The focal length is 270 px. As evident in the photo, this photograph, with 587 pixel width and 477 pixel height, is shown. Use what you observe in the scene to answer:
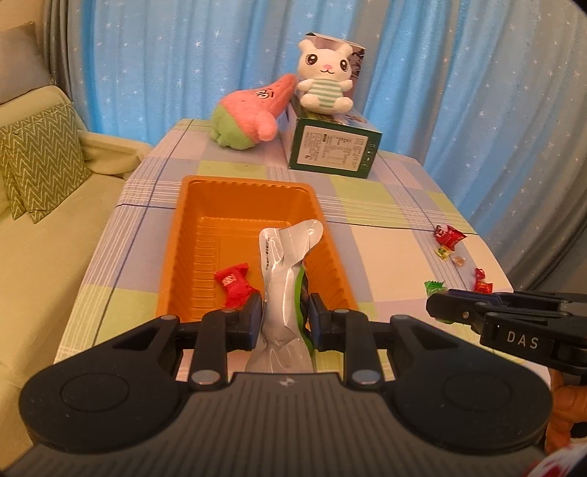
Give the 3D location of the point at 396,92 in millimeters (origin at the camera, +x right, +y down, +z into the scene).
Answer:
(388, -499, 825)

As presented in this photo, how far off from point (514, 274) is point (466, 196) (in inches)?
25.30

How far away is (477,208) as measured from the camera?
39.74 inches

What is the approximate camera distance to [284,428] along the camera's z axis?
1.77 inches

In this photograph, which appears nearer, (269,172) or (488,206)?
(269,172)

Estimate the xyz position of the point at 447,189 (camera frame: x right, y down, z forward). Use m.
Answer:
(0.646, -0.177, 0.960)

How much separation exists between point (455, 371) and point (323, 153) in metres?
0.589

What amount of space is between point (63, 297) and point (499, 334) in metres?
0.913

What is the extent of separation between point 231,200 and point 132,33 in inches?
38.77

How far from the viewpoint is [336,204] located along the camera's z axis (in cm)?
54.9

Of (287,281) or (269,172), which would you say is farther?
(269,172)

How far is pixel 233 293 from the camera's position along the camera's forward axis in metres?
0.326

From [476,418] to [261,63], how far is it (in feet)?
3.328

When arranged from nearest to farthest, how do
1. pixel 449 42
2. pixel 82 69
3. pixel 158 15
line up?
pixel 449 42, pixel 158 15, pixel 82 69

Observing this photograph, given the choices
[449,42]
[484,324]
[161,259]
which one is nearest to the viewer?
[484,324]

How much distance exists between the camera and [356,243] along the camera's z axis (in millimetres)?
475

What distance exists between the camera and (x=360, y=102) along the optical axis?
30.72 inches

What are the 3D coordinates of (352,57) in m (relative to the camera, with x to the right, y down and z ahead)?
(0.164, -0.438, 0.568)

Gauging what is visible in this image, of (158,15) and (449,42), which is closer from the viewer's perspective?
(449,42)

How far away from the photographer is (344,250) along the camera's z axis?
0.458 meters

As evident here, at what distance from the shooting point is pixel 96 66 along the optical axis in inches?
33.28

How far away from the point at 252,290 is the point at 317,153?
15.02 inches

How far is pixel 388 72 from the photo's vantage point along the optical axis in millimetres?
772
